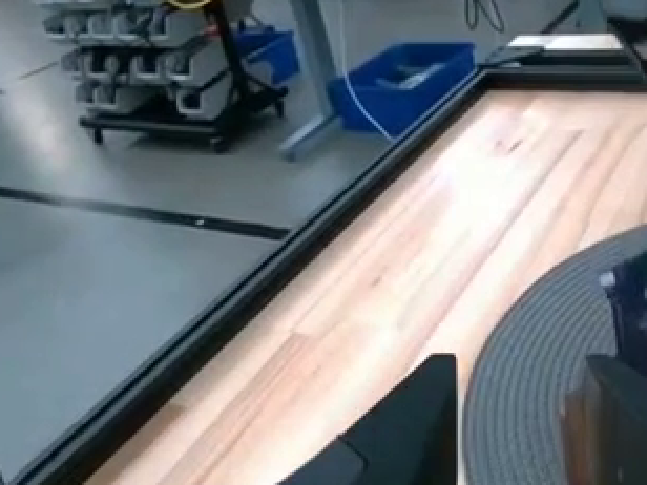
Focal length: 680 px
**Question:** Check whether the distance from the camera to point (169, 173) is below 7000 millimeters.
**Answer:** Yes

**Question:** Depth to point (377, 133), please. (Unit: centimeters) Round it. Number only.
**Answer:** 287

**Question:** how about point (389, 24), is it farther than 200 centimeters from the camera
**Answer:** Yes

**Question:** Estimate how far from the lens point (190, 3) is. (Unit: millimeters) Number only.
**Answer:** 2814

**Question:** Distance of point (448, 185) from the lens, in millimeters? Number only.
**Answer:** 570

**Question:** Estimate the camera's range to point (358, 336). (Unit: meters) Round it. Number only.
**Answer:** 0.43

